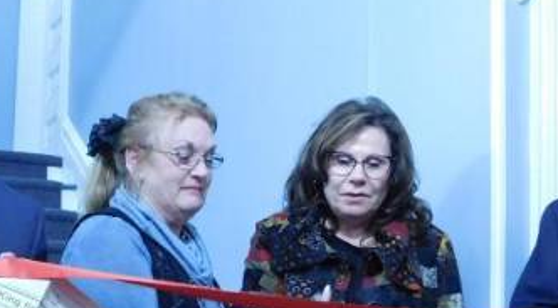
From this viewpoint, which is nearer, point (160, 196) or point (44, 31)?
point (160, 196)

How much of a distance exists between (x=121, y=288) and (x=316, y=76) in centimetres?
167

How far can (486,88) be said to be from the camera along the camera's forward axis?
221cm

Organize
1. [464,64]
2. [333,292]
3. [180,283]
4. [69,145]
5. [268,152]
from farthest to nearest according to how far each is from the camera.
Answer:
[69,145]
[268,152]
[464,64]
[333,292]
[180,283]

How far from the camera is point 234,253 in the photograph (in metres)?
3.23

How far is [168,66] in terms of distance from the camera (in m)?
3.85

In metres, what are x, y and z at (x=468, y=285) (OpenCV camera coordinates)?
(0.50, 0.35, 2.22)

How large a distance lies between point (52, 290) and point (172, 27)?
2.79m

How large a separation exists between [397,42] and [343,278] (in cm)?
95

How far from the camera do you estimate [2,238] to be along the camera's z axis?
1.40 metres

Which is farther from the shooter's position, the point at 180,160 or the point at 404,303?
the point at 404,303

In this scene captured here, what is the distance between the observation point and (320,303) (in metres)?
1.43

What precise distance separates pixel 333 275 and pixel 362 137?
0.32m

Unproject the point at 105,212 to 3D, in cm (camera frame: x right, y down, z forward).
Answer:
(-32, 11, 147)

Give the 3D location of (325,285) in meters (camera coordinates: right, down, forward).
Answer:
(0.10, 0.29, 1.82)

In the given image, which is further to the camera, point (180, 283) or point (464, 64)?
point (464, 64)

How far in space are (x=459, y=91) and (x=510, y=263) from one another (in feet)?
1.60

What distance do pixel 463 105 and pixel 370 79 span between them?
415 mm

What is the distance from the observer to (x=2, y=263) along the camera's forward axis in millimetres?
1174

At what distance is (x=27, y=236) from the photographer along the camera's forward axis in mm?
1459

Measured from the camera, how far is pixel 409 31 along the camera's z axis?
2.50 m

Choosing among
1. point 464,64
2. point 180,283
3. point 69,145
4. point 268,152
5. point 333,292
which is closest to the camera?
point 180,283

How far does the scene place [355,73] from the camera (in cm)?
269
